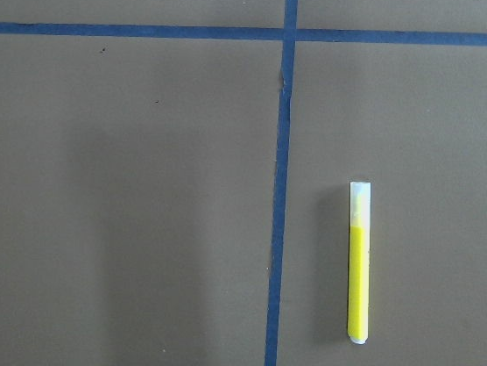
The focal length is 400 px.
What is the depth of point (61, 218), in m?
0.360
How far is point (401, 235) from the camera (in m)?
0.337
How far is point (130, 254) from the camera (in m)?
0.356
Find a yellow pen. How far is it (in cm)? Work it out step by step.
Location: (358, 263)
Edges: (357, 343), (360, 182)
Span in the image = sqrt((360 - 357)^2 + (343 - 182)^2) = 161 px
True span: about 13.3 cm
Distance from the camera = focal length * true span / span in the image = 400 * 13.3 / 161 = 33.0 cm
